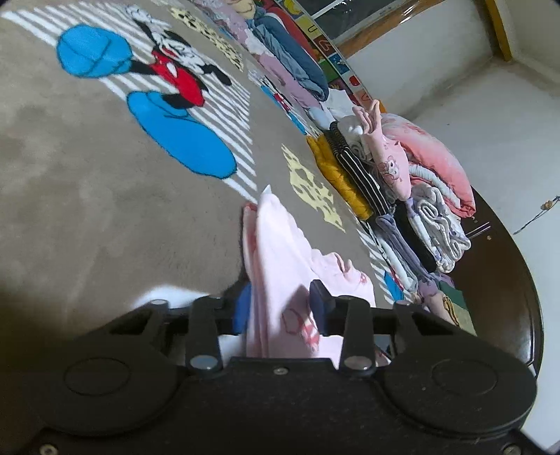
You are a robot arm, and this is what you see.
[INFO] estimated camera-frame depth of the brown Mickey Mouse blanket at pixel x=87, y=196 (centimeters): 9.1
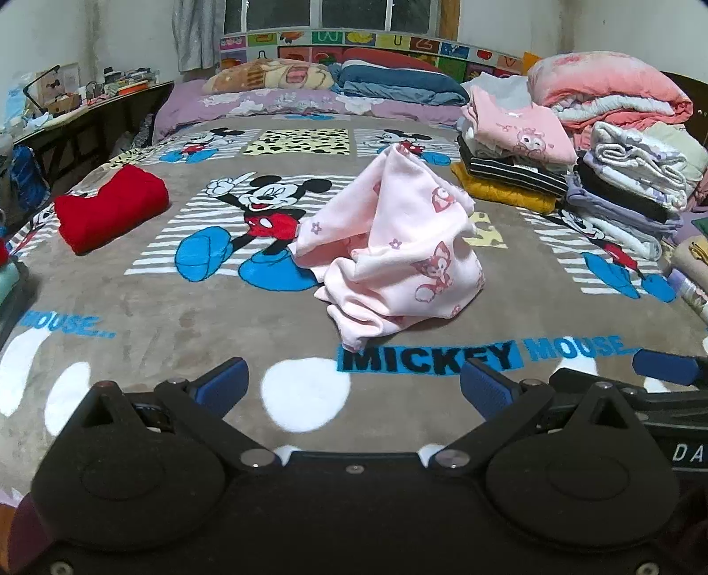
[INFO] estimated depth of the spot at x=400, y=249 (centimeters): 26.0
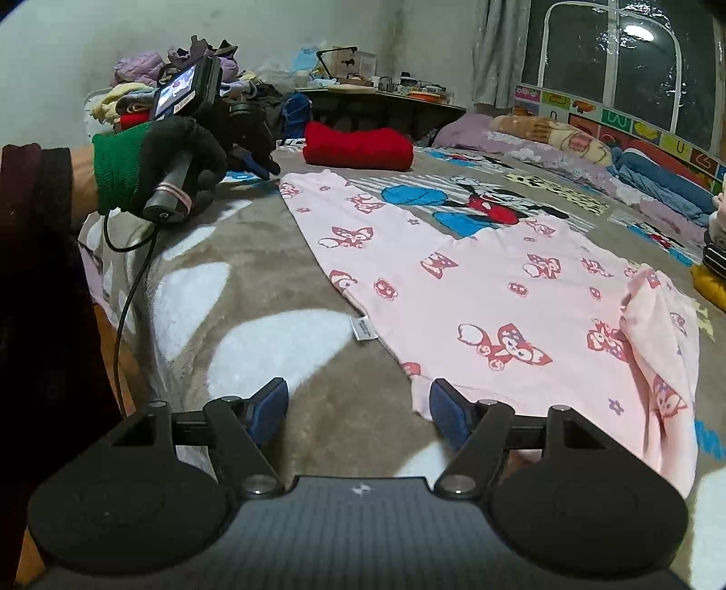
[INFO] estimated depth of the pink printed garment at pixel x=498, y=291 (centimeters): 23.1
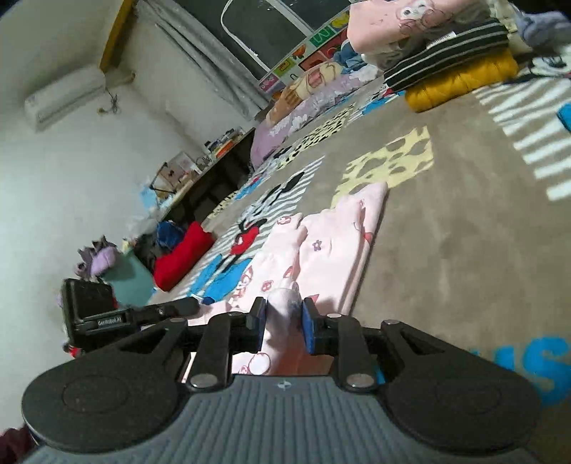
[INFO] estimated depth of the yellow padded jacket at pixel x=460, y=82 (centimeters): 23.9
